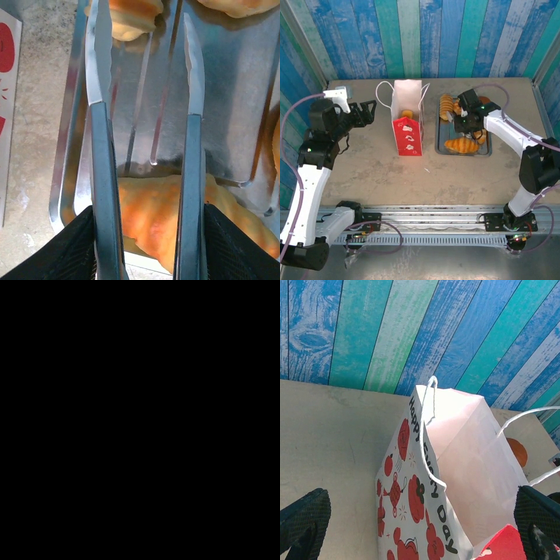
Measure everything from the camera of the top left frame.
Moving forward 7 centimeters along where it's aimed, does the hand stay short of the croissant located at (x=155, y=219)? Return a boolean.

False

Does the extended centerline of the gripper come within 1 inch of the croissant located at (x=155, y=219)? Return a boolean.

False

